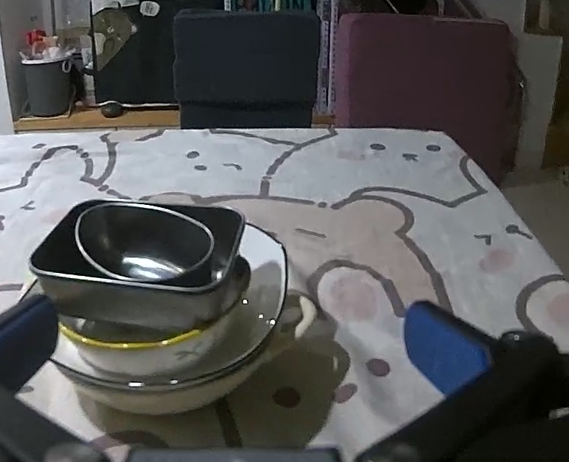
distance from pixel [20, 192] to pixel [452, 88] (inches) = 74.5
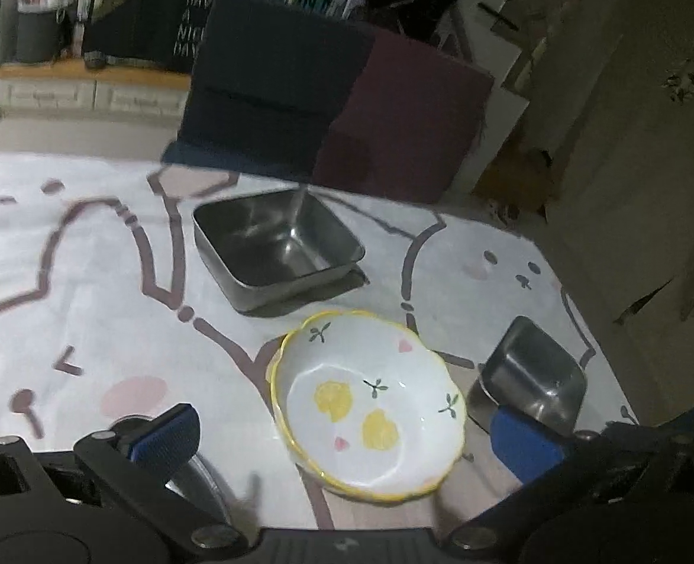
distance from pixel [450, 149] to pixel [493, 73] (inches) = 18.6
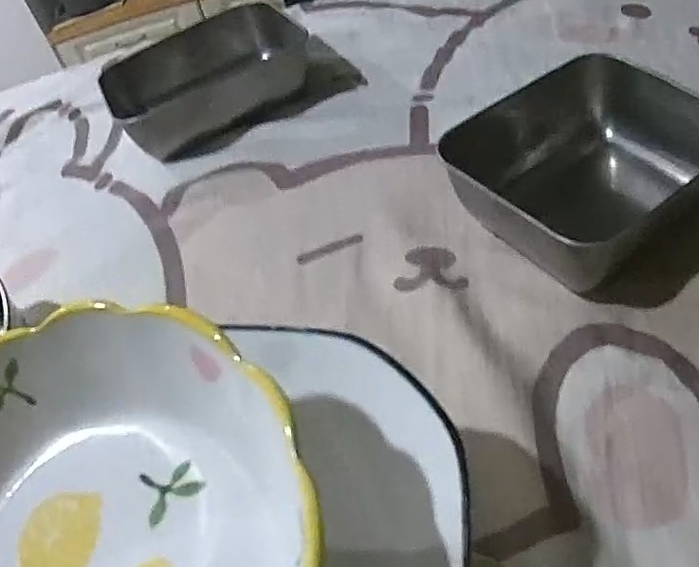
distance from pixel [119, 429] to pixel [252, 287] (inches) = 6.7
